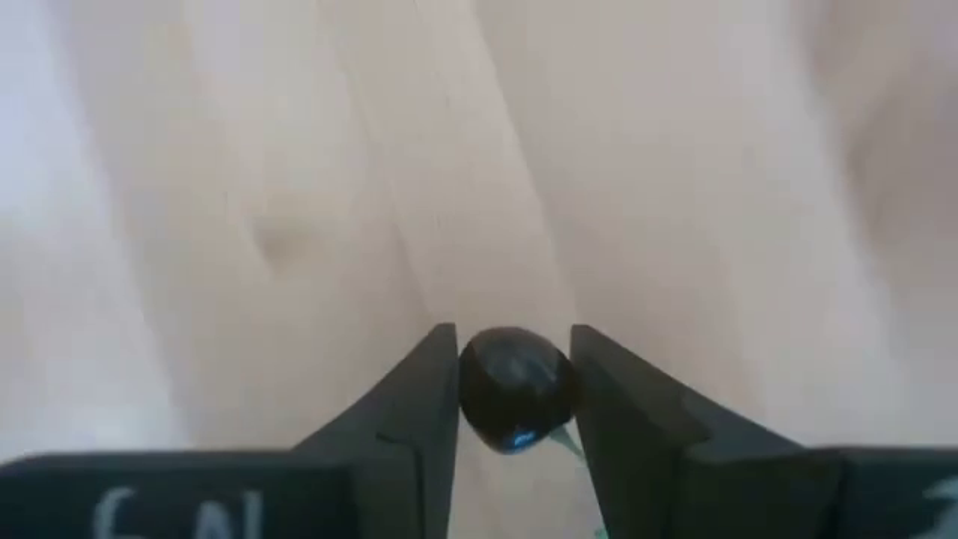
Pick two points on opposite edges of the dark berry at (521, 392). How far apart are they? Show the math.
Physical size ≈ 2.3 cm
Opposite edges: (521, 328), (521, 451)
Apparent size = 451 - 328 = 123 px
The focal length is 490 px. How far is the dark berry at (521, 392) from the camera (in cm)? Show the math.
Distance from the camera = focal length * physical size / apparent size = 490 * 2.3 / 123 = 9.2 cm
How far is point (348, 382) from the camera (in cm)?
16.1
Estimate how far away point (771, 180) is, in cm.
14.7
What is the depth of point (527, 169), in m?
0.154
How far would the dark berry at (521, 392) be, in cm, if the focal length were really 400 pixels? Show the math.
Distance from the camera = focal length * physical size / apparent size = 400 * 2.3 / 123 = 7.5 cm
